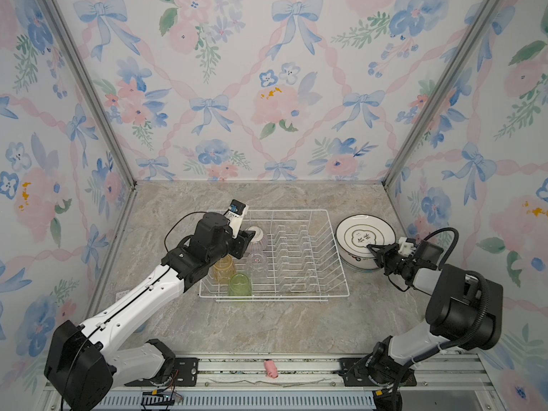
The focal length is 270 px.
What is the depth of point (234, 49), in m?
0.844
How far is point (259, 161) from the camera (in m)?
1.179
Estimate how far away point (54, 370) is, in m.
0.419
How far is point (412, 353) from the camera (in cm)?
58.3
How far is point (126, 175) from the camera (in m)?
1.193
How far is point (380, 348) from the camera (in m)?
0.687
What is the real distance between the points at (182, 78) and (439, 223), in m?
1.027
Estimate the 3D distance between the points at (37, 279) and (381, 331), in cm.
98.4
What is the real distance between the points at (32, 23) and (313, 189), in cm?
107.4
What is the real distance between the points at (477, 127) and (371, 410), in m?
0.853
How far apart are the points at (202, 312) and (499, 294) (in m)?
0.726
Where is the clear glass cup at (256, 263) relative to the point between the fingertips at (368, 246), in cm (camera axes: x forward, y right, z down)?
-9.5, -40.1, 4.1
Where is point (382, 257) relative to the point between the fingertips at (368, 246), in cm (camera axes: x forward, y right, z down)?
-10.1, -0.3, 2.0
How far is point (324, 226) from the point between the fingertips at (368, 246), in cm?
16.7
